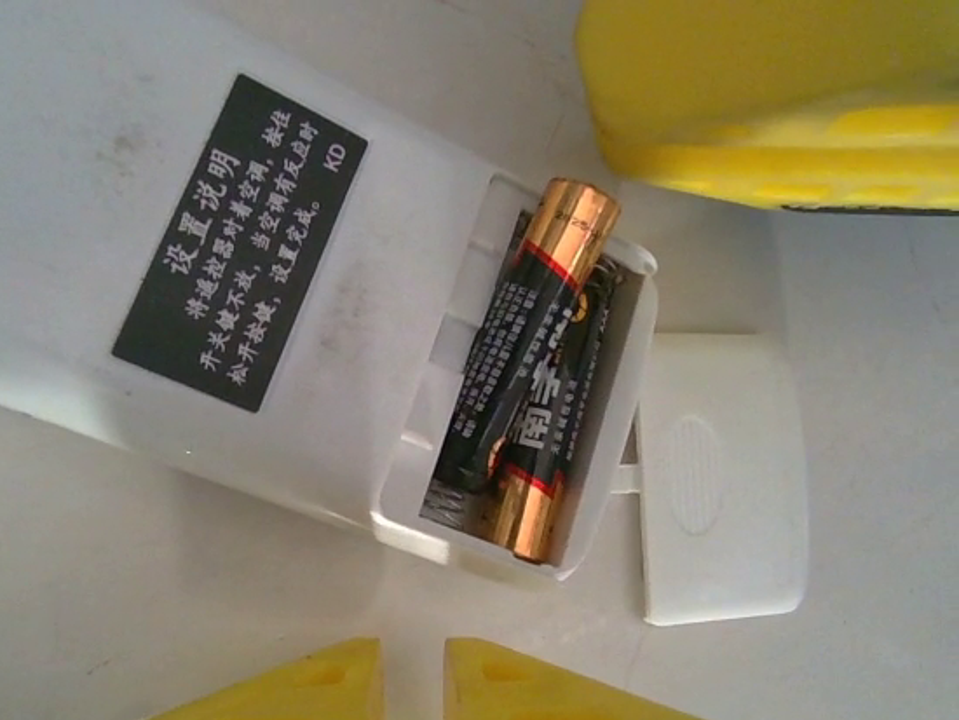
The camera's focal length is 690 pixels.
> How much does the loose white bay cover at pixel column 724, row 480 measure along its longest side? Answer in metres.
0.048 m
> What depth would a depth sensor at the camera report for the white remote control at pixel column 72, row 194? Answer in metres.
0.073 m
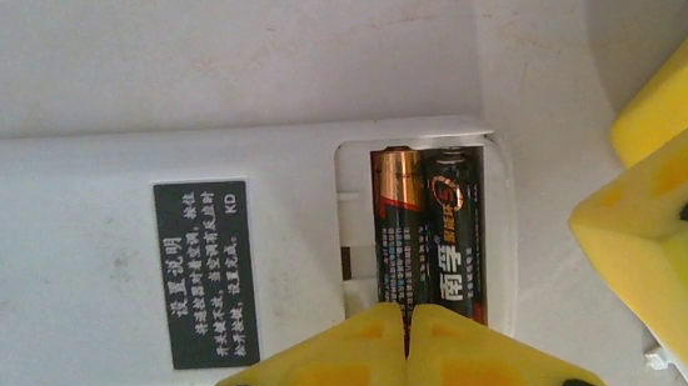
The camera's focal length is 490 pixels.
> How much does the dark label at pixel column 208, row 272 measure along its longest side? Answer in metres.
0.037 m
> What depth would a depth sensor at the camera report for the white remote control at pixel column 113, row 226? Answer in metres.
0.091 m
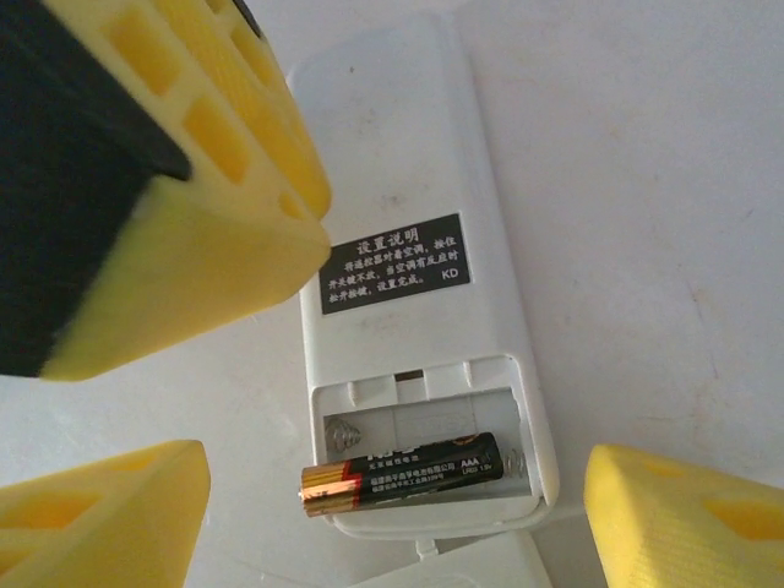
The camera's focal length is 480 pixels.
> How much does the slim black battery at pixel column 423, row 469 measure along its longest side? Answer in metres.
0.044 m
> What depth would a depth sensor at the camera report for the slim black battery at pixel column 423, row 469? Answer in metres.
0.103 m
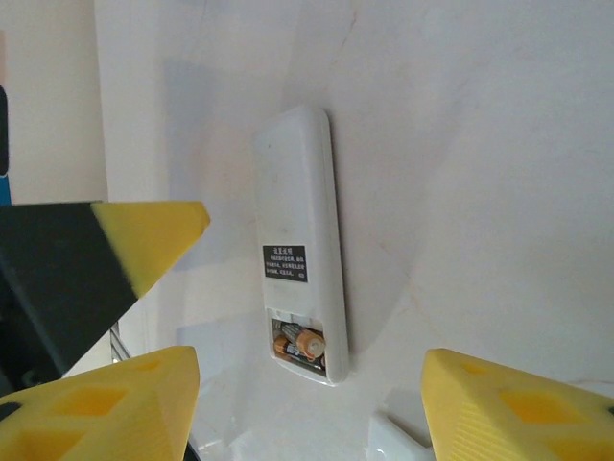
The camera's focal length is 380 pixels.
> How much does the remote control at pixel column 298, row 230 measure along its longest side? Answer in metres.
0.130 m
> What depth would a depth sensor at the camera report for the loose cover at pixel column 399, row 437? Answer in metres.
0.157 m
